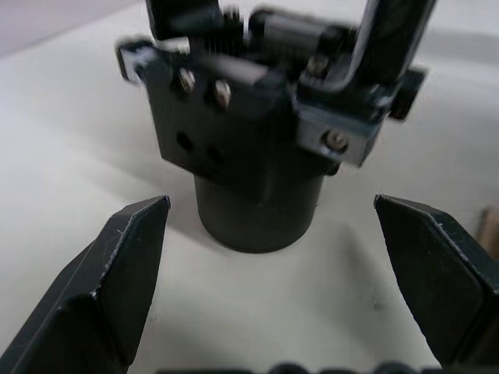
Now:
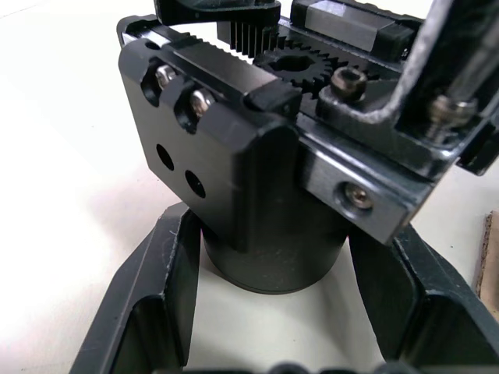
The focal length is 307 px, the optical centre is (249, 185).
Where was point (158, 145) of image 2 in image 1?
on the gripper
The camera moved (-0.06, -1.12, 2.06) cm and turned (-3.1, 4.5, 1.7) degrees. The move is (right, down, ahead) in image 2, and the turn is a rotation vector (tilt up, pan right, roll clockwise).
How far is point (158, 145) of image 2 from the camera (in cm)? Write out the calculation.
Same point in image 1: it moves with the camera, so can't triangulate
Estimated depth: about 6.7 cm
